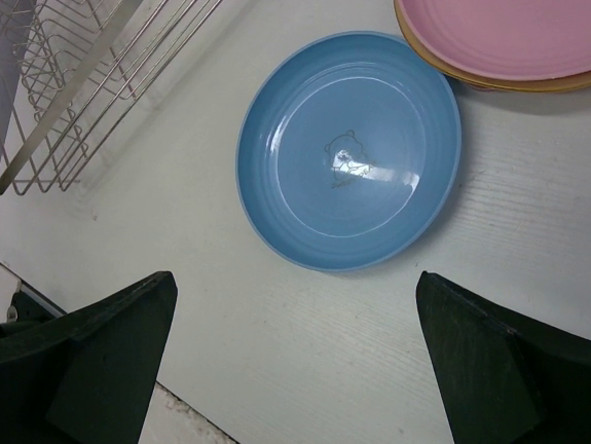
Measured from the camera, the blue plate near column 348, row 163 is 0.345 m away.
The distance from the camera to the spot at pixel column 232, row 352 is 0.395 m.
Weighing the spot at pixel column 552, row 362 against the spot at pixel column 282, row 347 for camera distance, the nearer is the spot at pixel column 552, row 362.
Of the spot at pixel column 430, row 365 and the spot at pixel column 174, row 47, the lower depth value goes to the spot at pixel column 430, row 365.
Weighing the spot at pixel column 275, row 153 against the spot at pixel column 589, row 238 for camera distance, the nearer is the spot at pixel column 589, row 238.
